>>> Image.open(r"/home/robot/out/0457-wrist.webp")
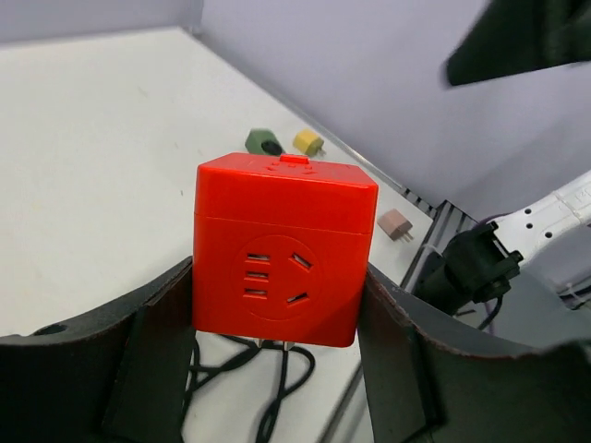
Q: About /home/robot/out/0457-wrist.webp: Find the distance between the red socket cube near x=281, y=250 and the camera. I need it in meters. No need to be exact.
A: 0.12 meters
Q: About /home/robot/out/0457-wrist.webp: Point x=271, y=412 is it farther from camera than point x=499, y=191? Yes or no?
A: no
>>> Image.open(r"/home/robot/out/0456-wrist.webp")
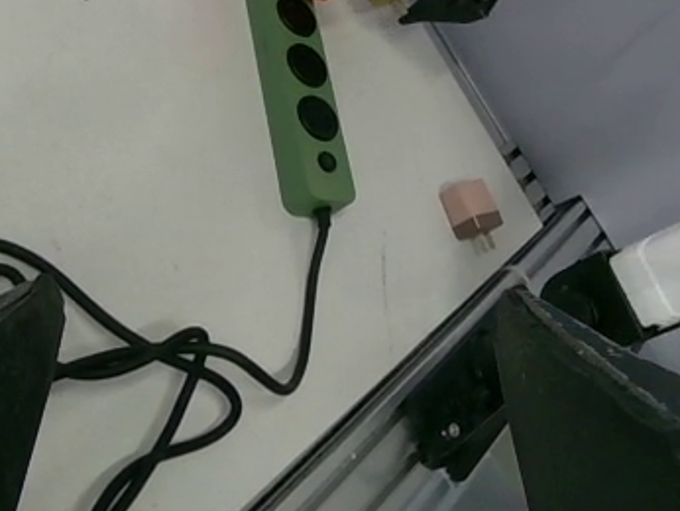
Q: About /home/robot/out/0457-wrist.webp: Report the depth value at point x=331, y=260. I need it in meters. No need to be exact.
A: 0.12 meters
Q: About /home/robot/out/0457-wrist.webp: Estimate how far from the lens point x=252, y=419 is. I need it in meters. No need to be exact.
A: 0.35 meters
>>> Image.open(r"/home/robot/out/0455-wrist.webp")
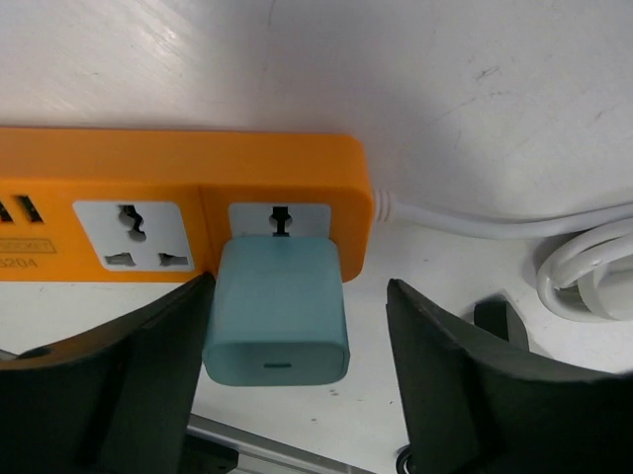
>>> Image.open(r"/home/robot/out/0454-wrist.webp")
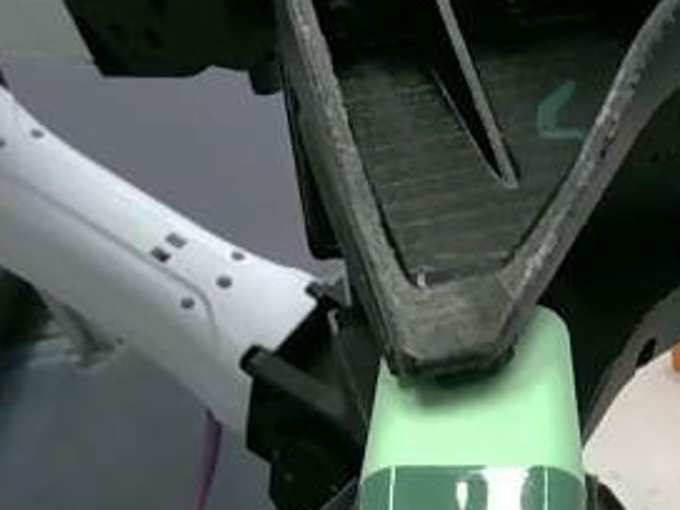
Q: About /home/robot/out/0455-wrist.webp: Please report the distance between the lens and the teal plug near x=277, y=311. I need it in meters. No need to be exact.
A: 0.11 meters
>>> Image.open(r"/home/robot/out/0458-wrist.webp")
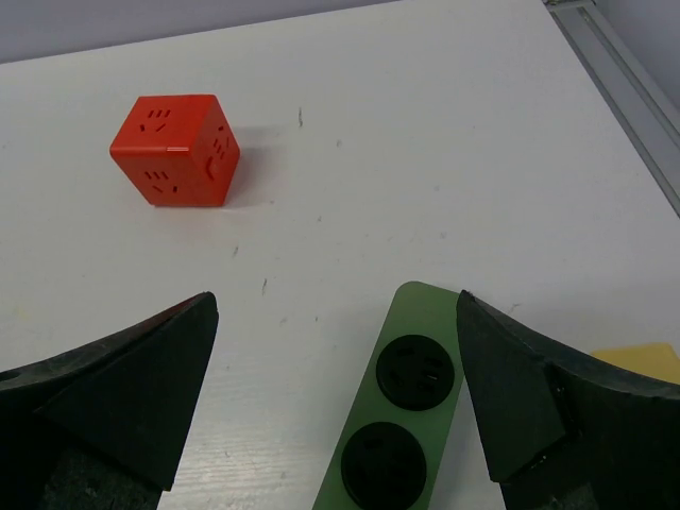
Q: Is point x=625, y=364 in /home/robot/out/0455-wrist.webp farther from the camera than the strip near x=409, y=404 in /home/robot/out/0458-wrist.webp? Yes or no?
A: yes
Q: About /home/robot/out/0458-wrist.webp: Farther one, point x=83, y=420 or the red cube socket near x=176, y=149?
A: the red cube socket near x=176, y=149
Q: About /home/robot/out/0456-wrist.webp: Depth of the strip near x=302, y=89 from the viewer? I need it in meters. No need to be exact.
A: 0.56 meters
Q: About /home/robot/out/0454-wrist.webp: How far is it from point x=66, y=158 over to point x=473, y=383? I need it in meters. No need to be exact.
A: 0.37 meters
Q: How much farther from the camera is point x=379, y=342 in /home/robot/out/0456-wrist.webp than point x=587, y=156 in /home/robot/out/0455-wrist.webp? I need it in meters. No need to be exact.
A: 0.40 meters
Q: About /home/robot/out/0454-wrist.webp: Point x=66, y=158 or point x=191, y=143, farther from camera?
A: point x=191, y=143
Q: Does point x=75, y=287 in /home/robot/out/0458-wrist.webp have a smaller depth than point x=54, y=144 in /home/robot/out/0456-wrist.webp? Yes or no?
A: yes
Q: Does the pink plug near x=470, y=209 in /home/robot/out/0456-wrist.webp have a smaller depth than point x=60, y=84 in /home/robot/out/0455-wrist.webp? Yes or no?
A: no
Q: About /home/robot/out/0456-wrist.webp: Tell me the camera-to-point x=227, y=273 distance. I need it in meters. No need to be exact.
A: 0.49 meters
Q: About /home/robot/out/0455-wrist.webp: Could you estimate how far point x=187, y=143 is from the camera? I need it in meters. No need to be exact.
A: 0.13 meters
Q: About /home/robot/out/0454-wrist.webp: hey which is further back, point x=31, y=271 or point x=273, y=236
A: point x=273, y=236
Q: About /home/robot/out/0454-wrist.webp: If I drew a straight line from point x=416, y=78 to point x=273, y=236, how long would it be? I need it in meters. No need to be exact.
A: 0.60 meters
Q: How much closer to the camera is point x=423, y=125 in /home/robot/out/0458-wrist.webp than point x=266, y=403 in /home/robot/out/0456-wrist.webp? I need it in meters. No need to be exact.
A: 0.14 meters
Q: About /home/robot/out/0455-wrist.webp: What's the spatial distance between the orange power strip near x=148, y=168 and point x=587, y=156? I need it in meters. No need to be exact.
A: 0.17 meters
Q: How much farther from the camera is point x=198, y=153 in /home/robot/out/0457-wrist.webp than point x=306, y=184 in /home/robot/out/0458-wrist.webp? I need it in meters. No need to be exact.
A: 0.26 meters
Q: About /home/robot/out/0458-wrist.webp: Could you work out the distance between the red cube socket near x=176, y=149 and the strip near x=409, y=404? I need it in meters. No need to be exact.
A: 0.21 meters
